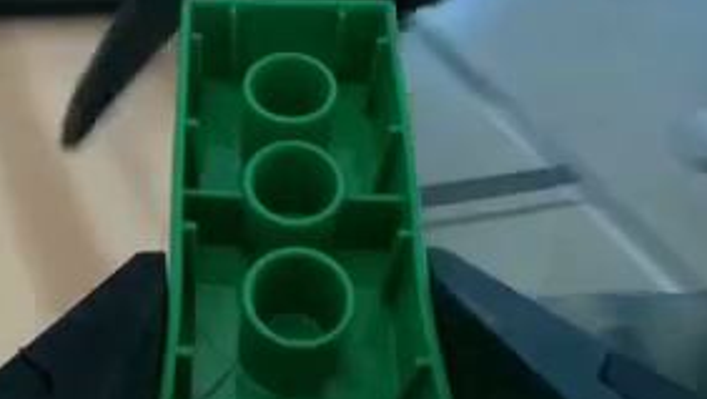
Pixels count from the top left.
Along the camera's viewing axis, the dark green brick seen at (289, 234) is 0.101 metres out.
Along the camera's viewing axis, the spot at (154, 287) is 0.091 metres out.
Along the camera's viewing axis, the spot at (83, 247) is 0.422 metres out.
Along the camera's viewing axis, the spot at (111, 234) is 0.437 metres out.
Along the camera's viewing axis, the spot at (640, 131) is 2.567 metres out.
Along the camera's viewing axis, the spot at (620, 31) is 3.122 metres out.
